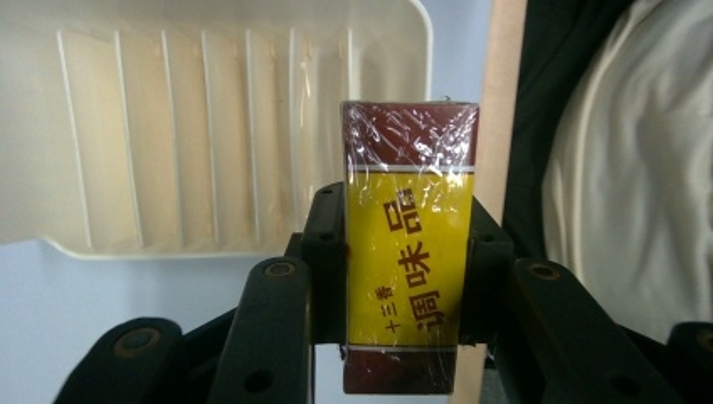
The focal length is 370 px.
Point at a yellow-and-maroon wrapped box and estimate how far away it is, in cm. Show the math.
Pixel: (409, 244)
Endpoints: (348, 247), (468, 247)
Size in the image = 468 - 348 = 120 px
Actual size ~ 2.5 cm
Depth = focal length * actual size / size in the image = 370 * 2.5 / 120 = 7.7 cm
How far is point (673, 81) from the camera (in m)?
0.265
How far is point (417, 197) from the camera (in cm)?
7.4
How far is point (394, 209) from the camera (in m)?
0.075
